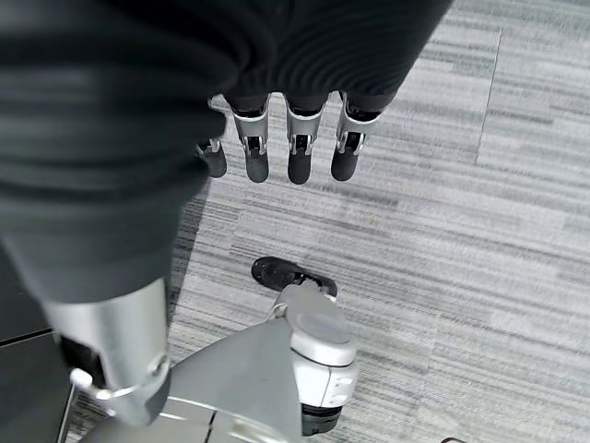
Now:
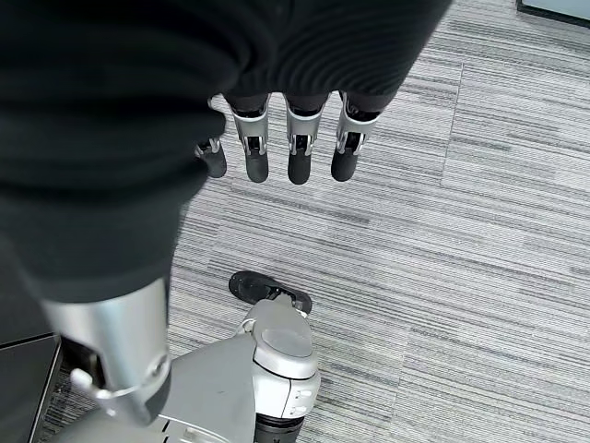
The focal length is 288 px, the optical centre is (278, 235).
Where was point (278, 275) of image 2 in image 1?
[302, 261]
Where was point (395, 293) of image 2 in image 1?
[425, 278]
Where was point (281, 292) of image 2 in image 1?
[306, 277]
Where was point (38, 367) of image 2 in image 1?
hidden
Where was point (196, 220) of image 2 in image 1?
[217, 204]
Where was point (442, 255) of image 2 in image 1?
[476, 238]
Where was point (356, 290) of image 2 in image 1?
[383, 275]
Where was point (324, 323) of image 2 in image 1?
[349, 310]
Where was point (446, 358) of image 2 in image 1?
[477, 346]
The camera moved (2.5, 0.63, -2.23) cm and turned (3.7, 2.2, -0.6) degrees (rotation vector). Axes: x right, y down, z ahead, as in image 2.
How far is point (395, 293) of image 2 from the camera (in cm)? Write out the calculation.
Match in image 1: (425, 278)
Lens distortion: small
Without the rotation = (425, 278) rotated by (-3.7, -2.2, 0.6) degrees = (412, 298)
Disparity in x = 412 - 395 = 17 px
Pixels from centre = 412 - 278 = 134 px
Depth = (focal length * move right - pixels from centre * move ahead) / disparity = (288 * 2.5 - 134 * (-2.23)) / 17 = (720 - (-298.82)) / 17 = 1018.82 / 17 = 59.9 cm
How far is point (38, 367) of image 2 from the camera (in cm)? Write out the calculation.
Match in image 1: hidden, so can't triangulate
Estimated depth: about 39.0 cm
